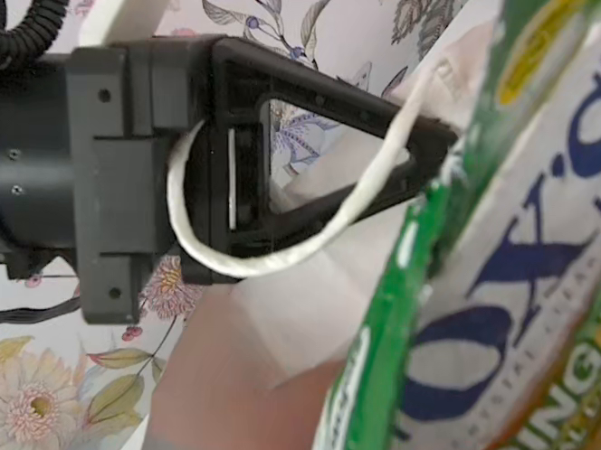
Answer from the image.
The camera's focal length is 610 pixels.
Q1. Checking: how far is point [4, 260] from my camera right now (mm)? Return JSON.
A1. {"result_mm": 188}

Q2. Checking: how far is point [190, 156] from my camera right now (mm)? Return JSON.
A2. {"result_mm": 164}

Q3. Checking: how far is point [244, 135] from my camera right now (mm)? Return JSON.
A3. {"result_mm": 176}

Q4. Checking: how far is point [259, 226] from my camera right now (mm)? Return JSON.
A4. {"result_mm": 185}

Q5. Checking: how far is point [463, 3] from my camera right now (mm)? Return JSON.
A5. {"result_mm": 668}

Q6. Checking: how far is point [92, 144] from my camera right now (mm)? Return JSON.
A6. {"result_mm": 147}

